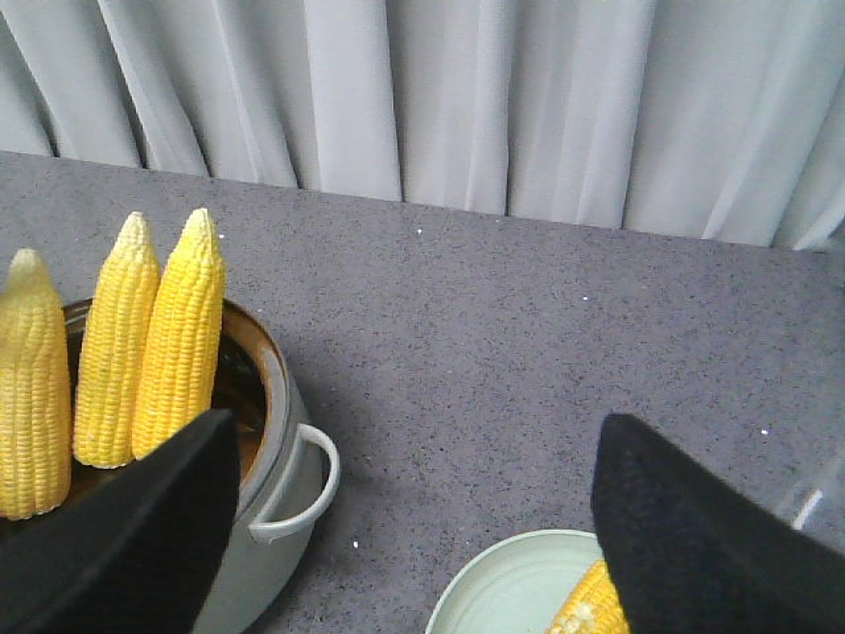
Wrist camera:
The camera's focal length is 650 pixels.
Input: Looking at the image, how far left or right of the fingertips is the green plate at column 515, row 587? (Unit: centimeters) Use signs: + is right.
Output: +6.4
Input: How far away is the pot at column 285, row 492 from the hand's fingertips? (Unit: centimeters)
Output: 29.3
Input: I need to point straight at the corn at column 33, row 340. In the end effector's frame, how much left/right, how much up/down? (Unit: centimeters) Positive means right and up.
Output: [-21.6, -8.3]
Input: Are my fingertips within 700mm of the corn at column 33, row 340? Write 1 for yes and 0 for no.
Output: 1
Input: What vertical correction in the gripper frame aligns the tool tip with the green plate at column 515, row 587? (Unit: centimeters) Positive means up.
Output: -27.0
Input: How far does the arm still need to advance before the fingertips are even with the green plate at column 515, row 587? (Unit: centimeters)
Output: 24.0
